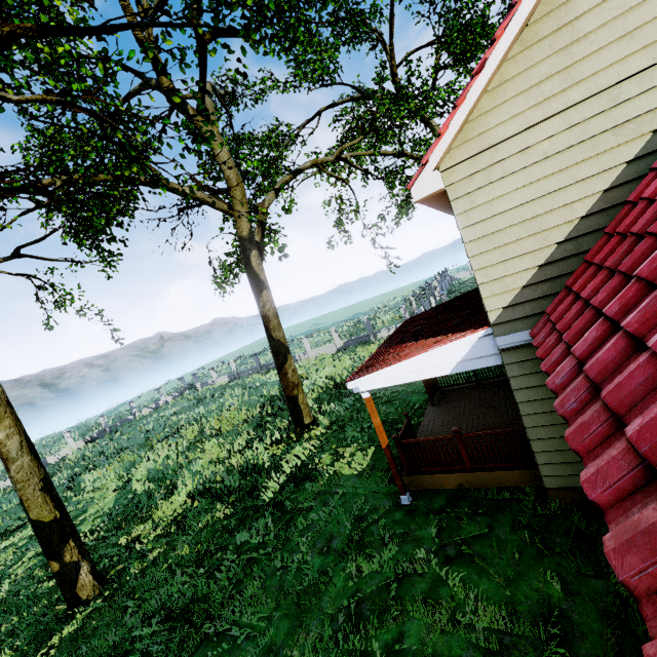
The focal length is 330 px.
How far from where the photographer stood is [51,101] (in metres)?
6.14

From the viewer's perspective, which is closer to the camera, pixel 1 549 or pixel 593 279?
pixel 593 279

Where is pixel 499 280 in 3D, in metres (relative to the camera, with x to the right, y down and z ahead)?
(2.89, -0.81, 5.55)

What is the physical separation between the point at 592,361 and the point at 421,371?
12.4 feet

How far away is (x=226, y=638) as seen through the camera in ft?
19.7

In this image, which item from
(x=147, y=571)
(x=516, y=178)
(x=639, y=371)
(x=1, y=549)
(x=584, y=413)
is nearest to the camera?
(x=639, y=371)

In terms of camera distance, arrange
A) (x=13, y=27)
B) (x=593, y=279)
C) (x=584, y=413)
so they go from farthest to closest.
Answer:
1. (x=13, y=27)
2. (x=593, y=279)
3. (x=584, y=413)

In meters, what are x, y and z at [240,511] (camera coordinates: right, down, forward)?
(-2.64, 5.52, 9.90)

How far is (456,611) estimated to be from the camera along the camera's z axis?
4.99 metres

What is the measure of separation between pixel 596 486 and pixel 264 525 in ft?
27.9

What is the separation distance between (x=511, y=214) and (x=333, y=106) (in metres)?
34.9

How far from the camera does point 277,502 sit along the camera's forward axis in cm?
970

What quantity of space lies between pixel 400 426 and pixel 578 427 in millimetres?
9219

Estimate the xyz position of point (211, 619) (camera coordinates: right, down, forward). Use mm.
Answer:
(-2315, 5783, 6527)

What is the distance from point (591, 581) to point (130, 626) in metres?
8.88

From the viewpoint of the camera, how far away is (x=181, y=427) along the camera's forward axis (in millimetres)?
21625

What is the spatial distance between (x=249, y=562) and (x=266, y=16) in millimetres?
18267

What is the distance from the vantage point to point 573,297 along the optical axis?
176 inches

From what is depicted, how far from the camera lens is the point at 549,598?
185 inches

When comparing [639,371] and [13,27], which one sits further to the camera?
[13,27]

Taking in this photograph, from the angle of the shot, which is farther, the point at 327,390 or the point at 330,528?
the point at 327,390

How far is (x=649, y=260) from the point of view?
2986mm

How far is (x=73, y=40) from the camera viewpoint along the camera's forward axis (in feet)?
24.6
